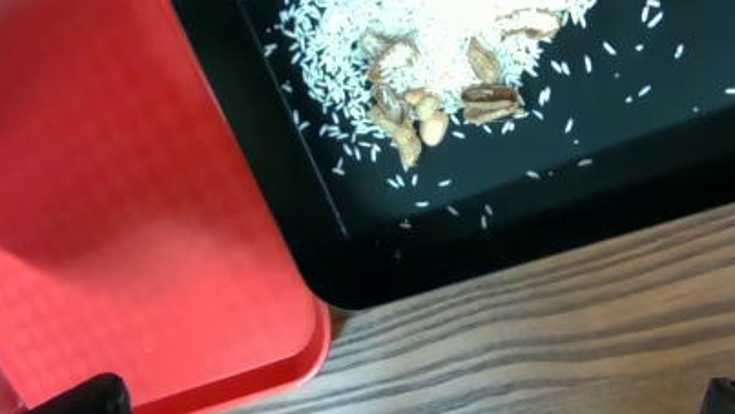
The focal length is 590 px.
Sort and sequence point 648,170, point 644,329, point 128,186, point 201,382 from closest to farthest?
point 648,170, point 644,329, point 128,186, point 201,382

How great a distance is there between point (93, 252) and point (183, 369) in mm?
92

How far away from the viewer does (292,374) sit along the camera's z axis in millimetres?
345

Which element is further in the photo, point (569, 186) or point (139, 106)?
point (139, 106)

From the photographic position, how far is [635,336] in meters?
0.28

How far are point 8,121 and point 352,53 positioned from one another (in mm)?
230

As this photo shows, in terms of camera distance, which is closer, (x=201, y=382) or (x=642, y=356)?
(x=642, y=356)

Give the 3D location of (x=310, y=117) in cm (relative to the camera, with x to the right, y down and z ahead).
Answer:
(-2.8, -4.6, 30.3)

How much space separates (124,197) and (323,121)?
5.52 inches

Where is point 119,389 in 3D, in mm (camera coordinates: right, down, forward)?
(-39, 29, 98)

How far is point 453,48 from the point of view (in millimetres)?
263

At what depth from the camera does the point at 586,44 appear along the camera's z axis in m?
0.25

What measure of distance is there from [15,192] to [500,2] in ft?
1.06

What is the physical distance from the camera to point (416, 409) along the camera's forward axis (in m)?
0.34

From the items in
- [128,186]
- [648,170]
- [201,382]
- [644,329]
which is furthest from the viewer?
[201,382]

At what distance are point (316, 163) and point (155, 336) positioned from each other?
0.557ft

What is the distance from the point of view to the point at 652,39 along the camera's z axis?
237 mm

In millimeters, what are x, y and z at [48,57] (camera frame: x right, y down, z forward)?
(-181, -86, 348)

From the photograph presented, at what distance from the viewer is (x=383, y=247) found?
1.025 feet

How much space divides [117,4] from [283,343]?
0.21 m

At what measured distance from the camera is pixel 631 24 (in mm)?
238

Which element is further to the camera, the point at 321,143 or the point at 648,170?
the point at 321,143

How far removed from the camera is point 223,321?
366 mm
